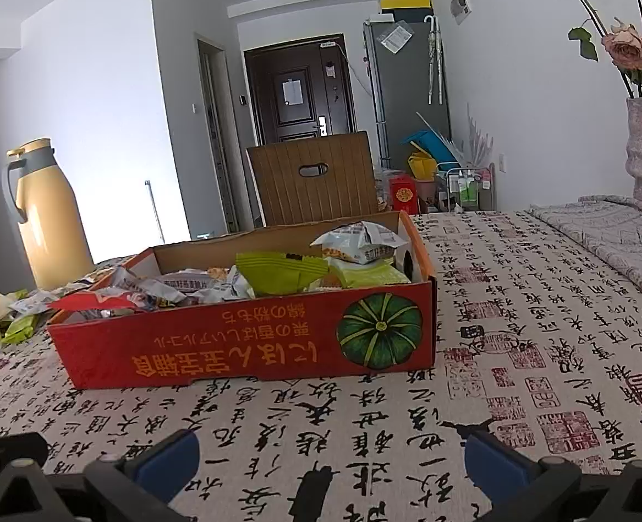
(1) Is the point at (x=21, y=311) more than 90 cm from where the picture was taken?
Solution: No.
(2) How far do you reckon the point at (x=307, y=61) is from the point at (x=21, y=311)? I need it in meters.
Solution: 4.702
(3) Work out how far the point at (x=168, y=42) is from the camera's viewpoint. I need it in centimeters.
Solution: 270.5
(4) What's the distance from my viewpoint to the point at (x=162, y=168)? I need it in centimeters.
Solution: 278.6
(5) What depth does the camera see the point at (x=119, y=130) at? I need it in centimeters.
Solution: 269.8
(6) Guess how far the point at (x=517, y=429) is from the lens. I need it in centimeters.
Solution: 20.7
